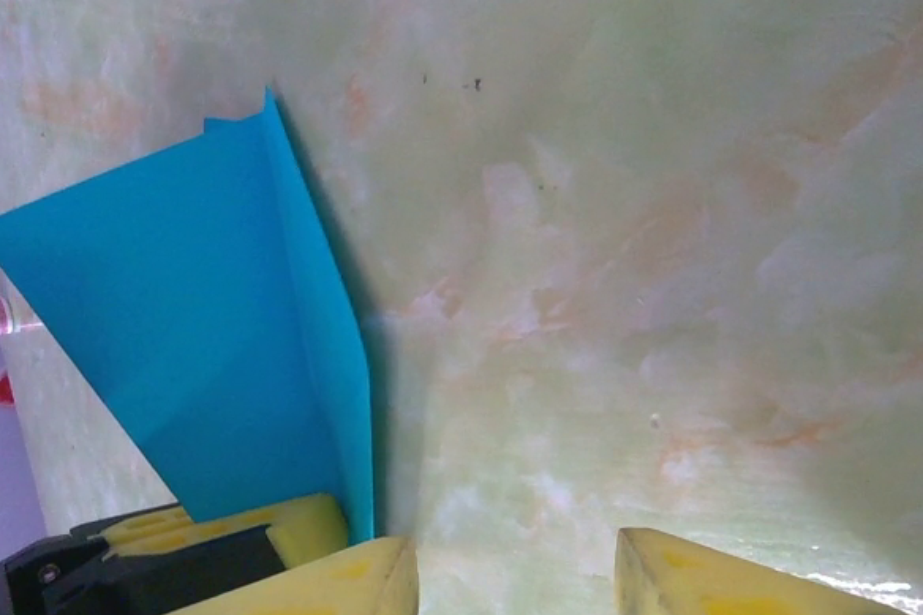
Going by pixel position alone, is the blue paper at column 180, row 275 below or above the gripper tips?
above
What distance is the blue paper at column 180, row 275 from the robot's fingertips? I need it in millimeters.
137 mm
